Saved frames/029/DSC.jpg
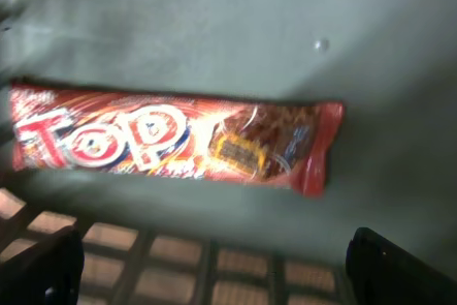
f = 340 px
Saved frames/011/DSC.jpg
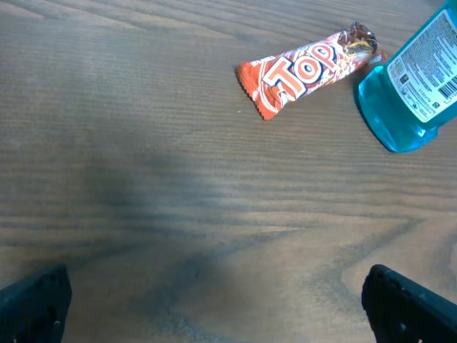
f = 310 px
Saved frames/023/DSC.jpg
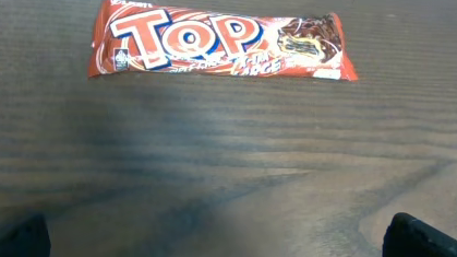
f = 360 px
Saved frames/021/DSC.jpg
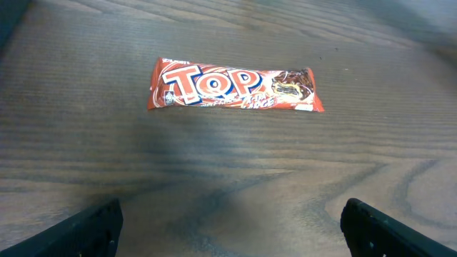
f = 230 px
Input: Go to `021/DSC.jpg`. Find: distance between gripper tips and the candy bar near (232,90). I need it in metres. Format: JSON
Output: {"answer_m": 0.141}
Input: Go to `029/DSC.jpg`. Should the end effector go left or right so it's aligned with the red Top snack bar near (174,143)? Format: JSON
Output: {"answer": "left"}
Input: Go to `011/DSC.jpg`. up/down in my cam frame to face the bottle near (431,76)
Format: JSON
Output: {"answer": "up"}
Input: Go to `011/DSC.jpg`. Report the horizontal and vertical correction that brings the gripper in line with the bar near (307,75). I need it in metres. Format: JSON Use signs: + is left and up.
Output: {"left_m": -0.080, "up_m": 0.031}
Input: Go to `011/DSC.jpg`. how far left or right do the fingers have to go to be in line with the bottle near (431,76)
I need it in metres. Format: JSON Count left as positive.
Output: {"left_m": -0.158}
